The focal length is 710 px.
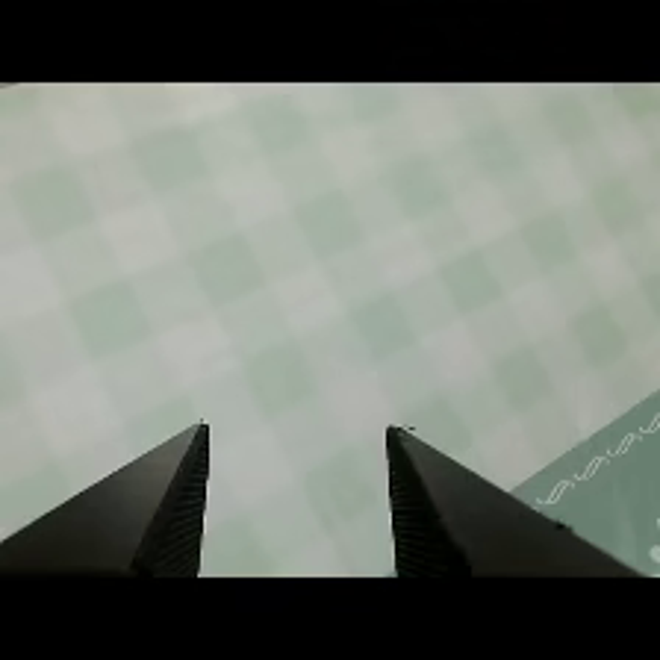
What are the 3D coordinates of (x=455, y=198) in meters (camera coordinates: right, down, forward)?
(0.107, -0.104, 0.514)

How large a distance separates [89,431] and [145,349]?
58mm

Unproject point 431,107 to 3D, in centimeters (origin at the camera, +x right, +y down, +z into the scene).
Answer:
(9.2, -17.4, 52.6)

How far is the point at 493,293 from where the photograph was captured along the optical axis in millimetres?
506

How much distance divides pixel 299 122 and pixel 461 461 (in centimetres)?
25.5

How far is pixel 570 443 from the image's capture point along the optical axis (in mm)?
497

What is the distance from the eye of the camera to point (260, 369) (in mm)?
442

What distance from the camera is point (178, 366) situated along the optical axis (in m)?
0.426

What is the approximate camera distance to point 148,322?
1.400 ft

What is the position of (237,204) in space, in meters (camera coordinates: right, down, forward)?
(-0.046, -0.089, 0.461)

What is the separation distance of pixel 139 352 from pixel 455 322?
215 millimetres

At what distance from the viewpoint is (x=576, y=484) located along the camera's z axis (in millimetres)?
490

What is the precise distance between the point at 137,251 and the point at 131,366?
0.235 feet

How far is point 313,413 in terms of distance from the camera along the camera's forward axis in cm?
44.6

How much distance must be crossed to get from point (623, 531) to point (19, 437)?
1.311 ft

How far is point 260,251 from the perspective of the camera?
1.505 feet

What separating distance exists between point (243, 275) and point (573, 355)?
0.248 meters

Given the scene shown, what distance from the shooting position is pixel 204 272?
1.458 feet

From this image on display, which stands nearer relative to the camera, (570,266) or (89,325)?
(89,325)

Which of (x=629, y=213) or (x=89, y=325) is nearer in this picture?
(x=89, y=325)

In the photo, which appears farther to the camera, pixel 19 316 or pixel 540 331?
pixel 540 331
